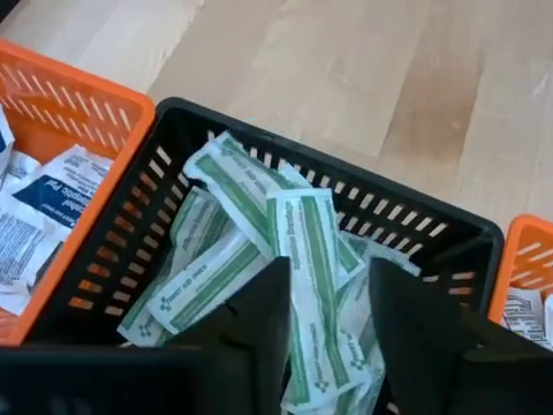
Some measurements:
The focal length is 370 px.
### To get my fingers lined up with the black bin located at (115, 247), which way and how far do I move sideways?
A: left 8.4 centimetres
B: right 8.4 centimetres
A

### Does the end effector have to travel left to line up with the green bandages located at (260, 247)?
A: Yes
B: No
A

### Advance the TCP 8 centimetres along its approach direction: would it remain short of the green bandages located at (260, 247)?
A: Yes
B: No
B

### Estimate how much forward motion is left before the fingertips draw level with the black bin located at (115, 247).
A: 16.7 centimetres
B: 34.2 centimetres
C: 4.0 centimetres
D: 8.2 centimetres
C

